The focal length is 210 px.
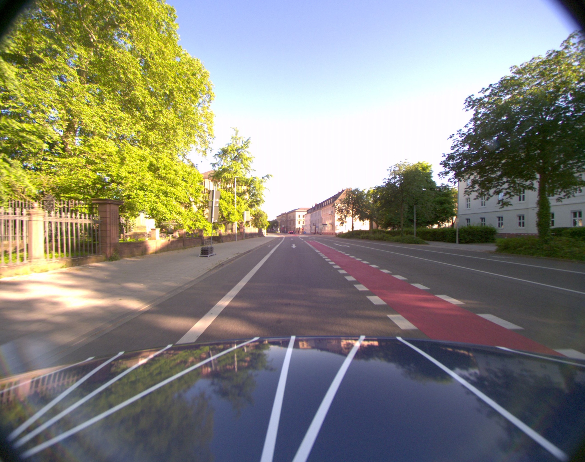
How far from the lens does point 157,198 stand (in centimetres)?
1135

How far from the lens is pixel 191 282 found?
22.6 ft

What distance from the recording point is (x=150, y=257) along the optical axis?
1124cm

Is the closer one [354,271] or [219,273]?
[354,271]

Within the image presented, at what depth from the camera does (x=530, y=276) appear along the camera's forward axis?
6.77m

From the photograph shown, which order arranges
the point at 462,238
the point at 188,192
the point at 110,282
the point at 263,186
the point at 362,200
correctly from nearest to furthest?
1. the point at 110,282
2. the point at 188,192
3. the point at 462,238
4. the point at 263,186
5. the point at 362,200

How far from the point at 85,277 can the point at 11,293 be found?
1722 millimetres

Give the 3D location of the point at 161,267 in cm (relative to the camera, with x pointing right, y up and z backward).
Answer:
(-563, -145, -877)

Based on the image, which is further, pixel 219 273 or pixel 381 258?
pixel 381 258

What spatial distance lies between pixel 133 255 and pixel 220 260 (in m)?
4.30

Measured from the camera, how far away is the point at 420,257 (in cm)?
1149

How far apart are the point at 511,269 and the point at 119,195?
19134 mm

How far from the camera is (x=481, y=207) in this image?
3759 cm

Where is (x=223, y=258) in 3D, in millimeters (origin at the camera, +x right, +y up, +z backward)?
(-3902, -1424, -11468)

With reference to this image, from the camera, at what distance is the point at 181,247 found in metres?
14.8

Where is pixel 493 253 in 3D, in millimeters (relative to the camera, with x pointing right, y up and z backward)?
(12820, -1312, -13166)

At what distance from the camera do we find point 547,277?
6660mm

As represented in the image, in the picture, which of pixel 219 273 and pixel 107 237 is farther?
pixel 107 237

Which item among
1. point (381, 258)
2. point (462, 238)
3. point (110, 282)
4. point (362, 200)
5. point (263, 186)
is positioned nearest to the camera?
point (110, 282)

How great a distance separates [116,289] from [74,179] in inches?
429

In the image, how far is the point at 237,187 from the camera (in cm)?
4717

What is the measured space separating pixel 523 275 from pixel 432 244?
56.6 feet

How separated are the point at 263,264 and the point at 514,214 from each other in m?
42.4
